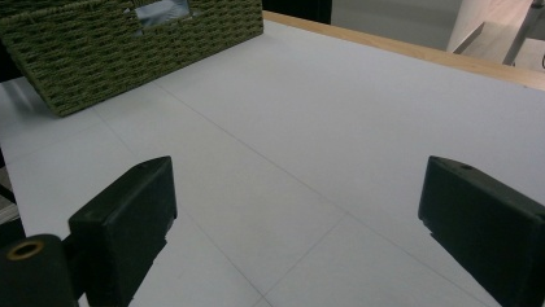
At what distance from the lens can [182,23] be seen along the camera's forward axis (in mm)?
425

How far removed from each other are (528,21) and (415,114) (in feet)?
4.882

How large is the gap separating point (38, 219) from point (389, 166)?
1.059ft

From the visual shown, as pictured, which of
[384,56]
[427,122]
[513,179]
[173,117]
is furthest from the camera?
[384,56]

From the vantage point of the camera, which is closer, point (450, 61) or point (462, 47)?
point (450, 61)

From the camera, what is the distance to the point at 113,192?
0.072 meters

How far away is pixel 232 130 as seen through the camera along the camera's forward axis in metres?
0.324

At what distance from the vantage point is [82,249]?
6.1cm

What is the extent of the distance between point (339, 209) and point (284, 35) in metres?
0.397

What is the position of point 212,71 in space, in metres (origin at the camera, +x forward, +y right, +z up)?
(0.436, -0.094, 0.127)

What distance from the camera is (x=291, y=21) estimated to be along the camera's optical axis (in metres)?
0.644

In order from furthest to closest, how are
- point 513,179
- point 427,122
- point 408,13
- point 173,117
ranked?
point 408,13, point 173,117, point 427,122, point 513,179

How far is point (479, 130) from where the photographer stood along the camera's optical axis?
0.956 ft

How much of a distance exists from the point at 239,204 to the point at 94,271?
18.5 centimetres

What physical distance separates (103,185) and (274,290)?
0.196 meters

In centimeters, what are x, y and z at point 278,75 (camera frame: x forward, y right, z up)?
(41.2, 0.9, 11.4)

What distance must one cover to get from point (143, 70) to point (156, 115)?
0.334 feet

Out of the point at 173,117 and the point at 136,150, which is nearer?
the point at 136,150

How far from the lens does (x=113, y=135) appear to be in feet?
1.092

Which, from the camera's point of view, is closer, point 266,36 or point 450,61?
point 450,61

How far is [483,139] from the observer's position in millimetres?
281

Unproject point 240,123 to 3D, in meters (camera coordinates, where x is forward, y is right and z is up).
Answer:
(0.331, -0.037, 0.035)

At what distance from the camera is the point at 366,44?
1.699 ft
